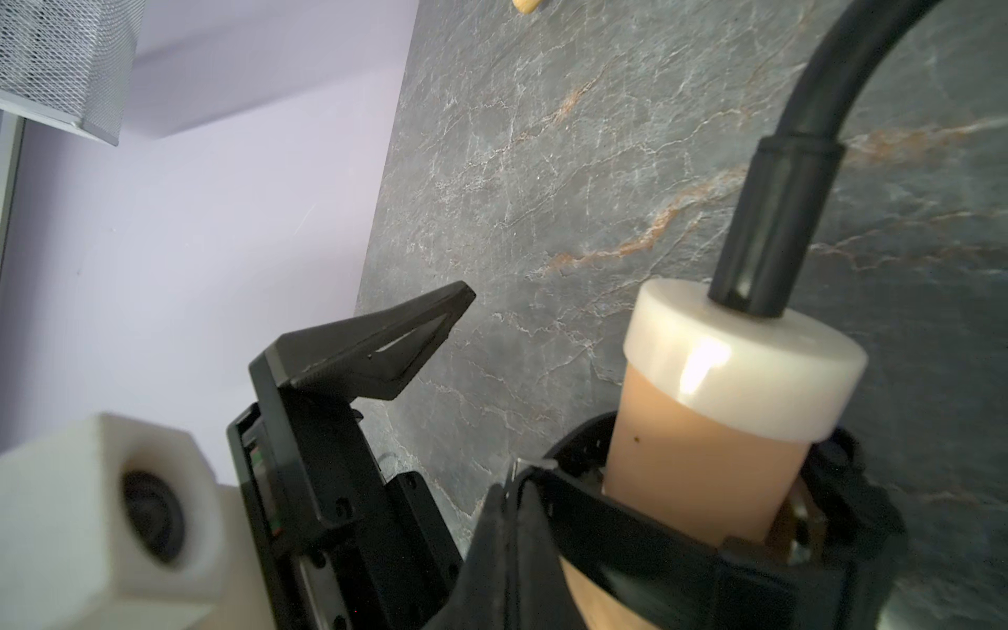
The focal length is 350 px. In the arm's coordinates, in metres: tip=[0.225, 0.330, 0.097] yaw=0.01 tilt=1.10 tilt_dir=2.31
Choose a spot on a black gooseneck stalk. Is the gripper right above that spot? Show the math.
Black gooseneck stalk: at (796, 160)
Going straight down, the gripper lands at: (672, 475)
Offset right in the picture ~ 0.071 m
Offset up in the picture ~ 0.065 m
Picture right, in the arm's axes = (cos(yaw), sin(yaw)) = (cos(0.01), sin(0.01)) = (1.000, 0.010)
Picture up, in the arm's axes = (-sin(yaw), cos(yaw)) = (-0.010, 1.000)
Move = offset right * picture right + offset up * picture up = 0.071 * (1.000, 0.010) + 0.065 * (-0.010, 1.000) = (0.070, 0.066) m
New position = tip + move = (0.225, 0.330) + (0.070, 0.066) = (0.295, 0.396) m
Length of the move = sqrt(0.070**2 + 0.066**2) = 0.096 m
Lined up (within 0.02 m)? 0.096 >= 0.02, so no
